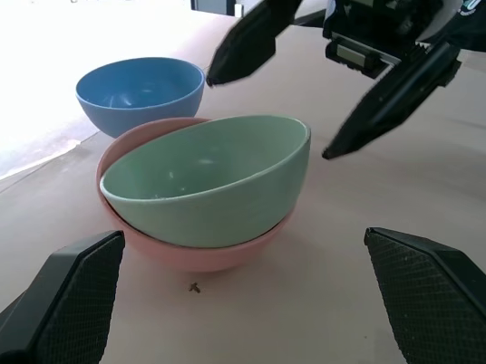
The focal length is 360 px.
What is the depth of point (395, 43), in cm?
18.1
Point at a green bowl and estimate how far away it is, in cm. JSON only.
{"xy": [224, 158], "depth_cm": 26.1}
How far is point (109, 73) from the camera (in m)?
0.39
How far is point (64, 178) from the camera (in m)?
0.33
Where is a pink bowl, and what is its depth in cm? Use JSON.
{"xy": [181, 258], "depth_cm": 19.4}
